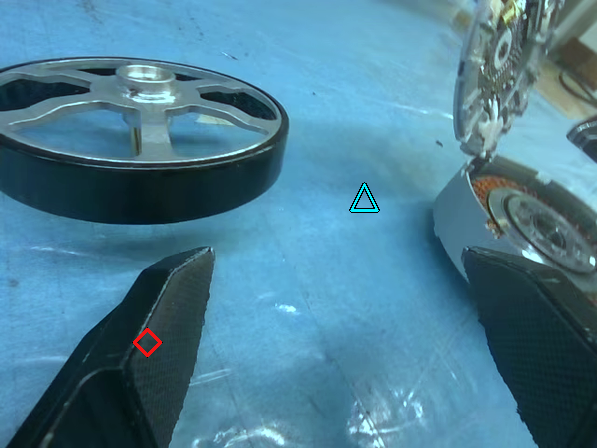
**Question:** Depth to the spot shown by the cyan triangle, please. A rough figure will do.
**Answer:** Approximately 19 cm.

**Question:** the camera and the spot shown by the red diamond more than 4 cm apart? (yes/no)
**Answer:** Yes.

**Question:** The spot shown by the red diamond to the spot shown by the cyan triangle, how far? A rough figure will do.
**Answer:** Approximately 14 cm.

